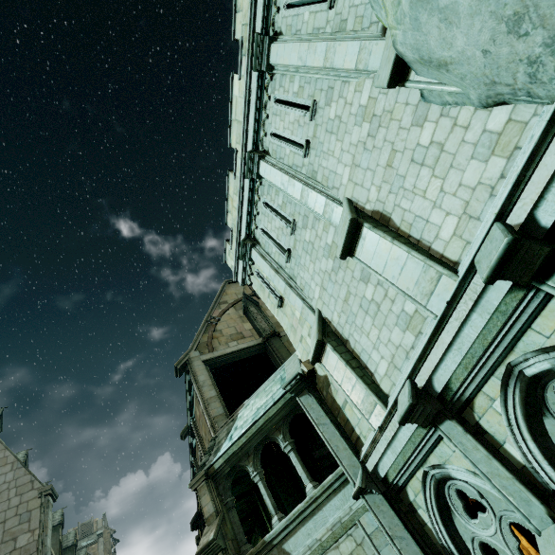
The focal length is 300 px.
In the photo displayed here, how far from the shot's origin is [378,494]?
709 cm

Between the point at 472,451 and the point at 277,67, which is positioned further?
the point at 277,67

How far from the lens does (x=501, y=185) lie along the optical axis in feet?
13.8

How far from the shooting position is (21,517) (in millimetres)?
12790

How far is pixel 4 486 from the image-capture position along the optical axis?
13.6 metres

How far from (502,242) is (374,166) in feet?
10.8

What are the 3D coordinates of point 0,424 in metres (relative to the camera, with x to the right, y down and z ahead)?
(-20.21, 10.72, 21.85)

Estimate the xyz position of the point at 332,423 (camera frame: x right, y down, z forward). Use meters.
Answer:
(1.51, 3.99, 8.34)

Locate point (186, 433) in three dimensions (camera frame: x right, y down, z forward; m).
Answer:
(-5.41, 9.18, 17.87)

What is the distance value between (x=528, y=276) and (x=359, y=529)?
7.12 meters

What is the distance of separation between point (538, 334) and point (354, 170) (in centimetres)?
452

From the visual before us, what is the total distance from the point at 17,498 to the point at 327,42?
20.7 metres

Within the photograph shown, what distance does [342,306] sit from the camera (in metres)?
7.96

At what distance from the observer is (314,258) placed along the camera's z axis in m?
8.87

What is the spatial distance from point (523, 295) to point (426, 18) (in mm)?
3640

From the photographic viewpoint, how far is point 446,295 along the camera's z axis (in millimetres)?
4902

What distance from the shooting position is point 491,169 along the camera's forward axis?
432 centimetres

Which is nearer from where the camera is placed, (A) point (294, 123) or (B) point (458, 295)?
(B) point (458, 295)

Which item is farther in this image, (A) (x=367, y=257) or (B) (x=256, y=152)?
(B) (x=256, y=152)

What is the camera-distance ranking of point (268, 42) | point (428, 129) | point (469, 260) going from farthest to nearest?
point (268, 42) → point (428, 129) → point (469, 260)

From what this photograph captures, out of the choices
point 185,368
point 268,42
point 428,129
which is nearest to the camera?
point 428,129

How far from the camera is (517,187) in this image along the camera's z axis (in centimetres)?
380

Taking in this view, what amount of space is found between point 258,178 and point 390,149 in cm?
573
